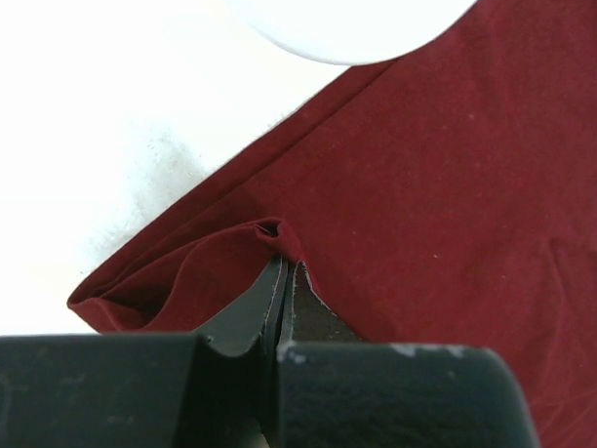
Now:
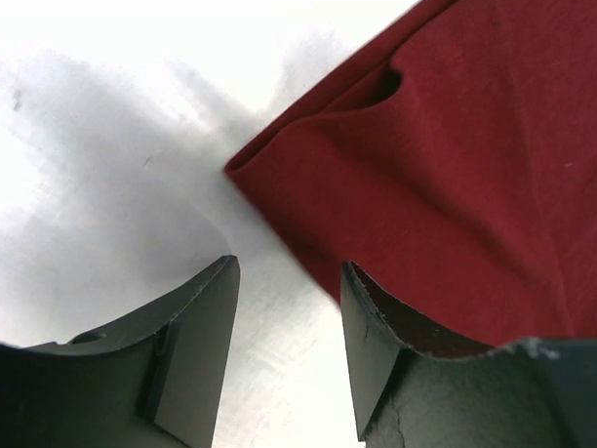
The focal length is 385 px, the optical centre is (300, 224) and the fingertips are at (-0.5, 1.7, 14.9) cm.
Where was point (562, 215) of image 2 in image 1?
[442, 296]
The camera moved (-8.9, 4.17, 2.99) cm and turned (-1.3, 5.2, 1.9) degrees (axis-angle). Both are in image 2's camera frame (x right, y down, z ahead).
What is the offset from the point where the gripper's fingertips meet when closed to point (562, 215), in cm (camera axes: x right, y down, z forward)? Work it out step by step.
Same point in image 1: (442, 296)
Lens distortion: small
Corrected for the turn = (442, 296) rotated by (1.3, -5.2, -1.9) degrees = (405, 281)
Parallax in x = 405 - 562 = -157 px
Pixels from centre = 405 - 300 = 105 px
Depth = (focal length * move right - pixels from centre * move ahead) / parallax = (385 * (-8.9) - 105 * 2.99) / (-157) = (-3426.5 - 313.95) / (-157) = -3740.45 / (-157) = 23.8 cm
Right of the camera ≈ 16.4 cm
Down from the camera ≈ -0.6 cm
Offset = (right, down, depth) - fingertips = (16.4, -0.6, 23.8) - (-0.5, 1.7, 14.9) = (16.9, -2.3, 8.9) cm
Between the fingers? no
